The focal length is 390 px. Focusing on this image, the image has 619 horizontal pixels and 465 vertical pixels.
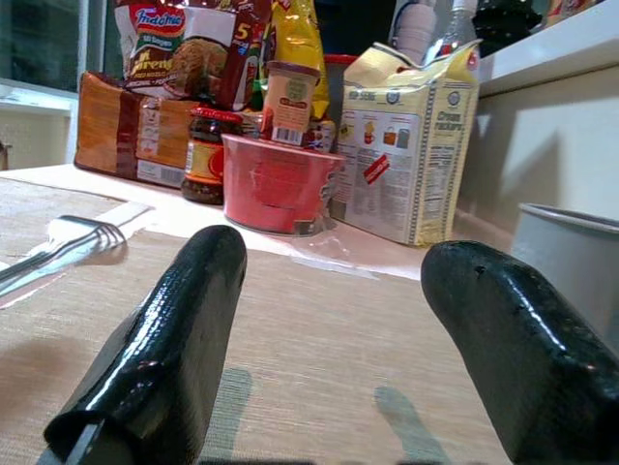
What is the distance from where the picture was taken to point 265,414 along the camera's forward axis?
137mm

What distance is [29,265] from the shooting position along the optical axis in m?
0.207

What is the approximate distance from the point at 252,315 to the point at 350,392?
0.072 m

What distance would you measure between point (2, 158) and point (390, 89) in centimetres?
165.5

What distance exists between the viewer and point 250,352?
17.3 centimetres

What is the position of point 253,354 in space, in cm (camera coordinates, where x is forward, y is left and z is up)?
(17.2, 2.4, -5.5)

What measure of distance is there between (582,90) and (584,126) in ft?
0.131

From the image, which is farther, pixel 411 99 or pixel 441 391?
pixel 411 99

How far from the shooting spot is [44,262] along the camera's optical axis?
0.715ft

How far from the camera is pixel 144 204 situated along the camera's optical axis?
1.322ft

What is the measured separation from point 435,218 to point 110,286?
34.9 centimetres

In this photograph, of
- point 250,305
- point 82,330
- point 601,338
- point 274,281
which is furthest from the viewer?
point 274,281

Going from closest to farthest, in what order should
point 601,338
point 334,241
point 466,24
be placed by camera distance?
point 601,338, point 334,241, point 466,24

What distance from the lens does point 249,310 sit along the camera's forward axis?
8.36 inches

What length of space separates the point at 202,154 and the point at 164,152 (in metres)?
0.081

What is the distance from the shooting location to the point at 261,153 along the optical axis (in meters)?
0.363

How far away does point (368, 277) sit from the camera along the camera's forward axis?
0.998 feet

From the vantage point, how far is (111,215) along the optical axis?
339mm

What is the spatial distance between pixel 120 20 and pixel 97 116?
0.123 meters

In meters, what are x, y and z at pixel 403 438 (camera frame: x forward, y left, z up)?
(0.137, -0.033, -0.074)

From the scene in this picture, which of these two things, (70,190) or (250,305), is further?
(70,190)

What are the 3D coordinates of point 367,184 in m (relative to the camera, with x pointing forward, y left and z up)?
(0.468, -0.069, 0.052)

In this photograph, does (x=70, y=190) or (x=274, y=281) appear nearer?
(x=274, y=281)
